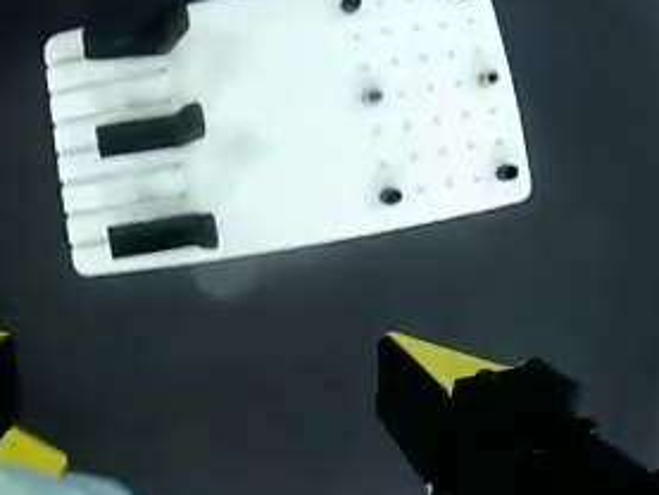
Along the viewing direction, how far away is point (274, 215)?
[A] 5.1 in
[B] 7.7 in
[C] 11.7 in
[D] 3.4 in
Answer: [C]
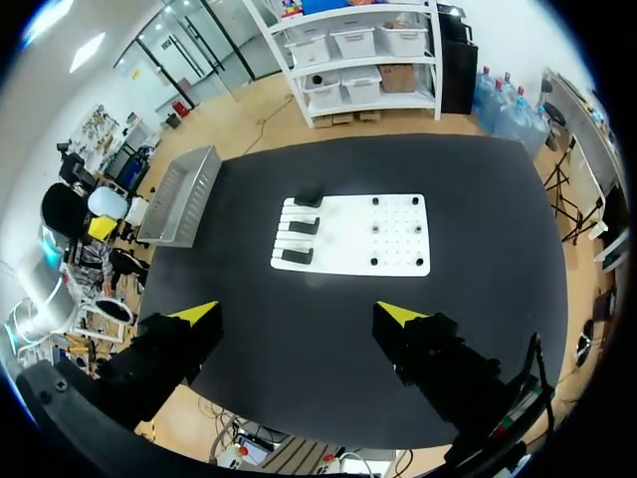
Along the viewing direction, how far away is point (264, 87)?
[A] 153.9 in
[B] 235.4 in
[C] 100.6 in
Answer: [C]
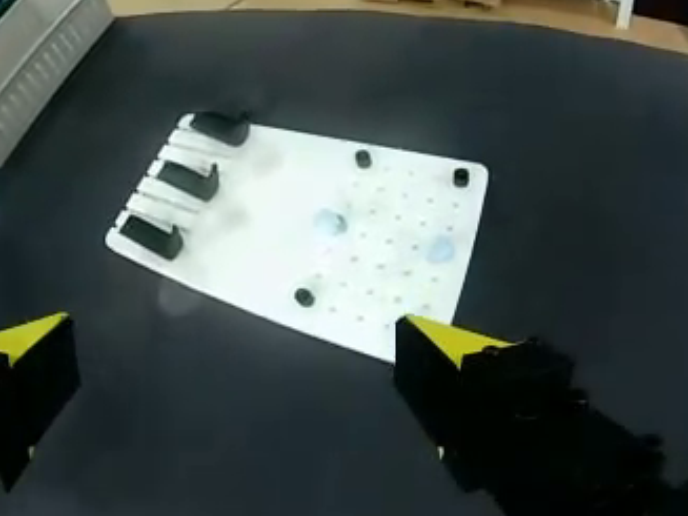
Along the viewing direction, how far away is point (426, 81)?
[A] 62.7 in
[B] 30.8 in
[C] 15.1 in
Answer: [C]
